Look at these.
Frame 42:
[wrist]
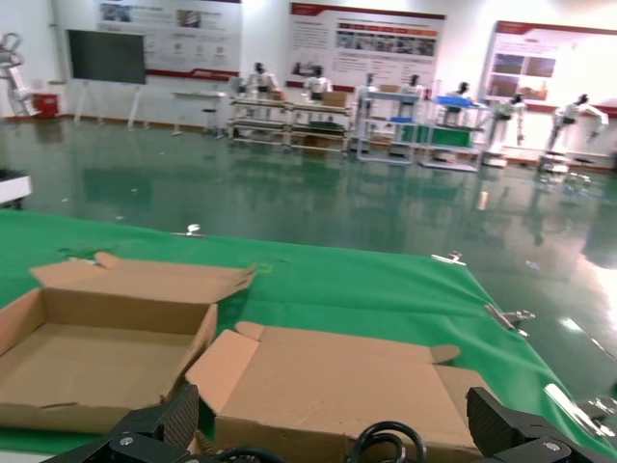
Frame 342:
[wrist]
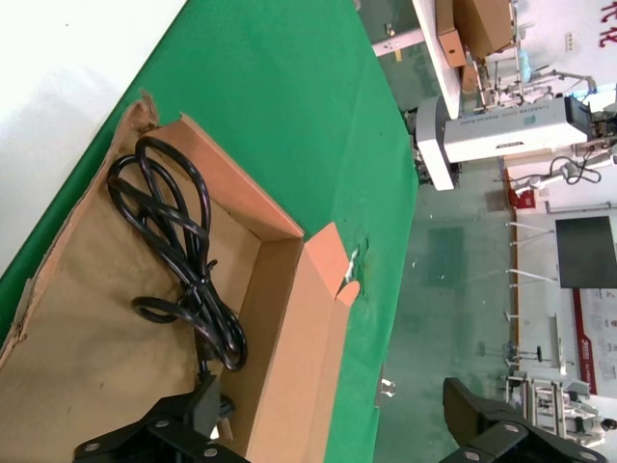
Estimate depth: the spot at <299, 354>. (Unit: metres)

0.41

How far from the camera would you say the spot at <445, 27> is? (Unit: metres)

1.07

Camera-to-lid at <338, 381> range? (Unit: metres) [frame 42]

0.42

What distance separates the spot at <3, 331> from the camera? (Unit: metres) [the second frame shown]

0.21

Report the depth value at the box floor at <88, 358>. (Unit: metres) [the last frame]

0.25

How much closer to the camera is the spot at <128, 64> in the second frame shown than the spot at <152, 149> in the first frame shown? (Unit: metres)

5.28

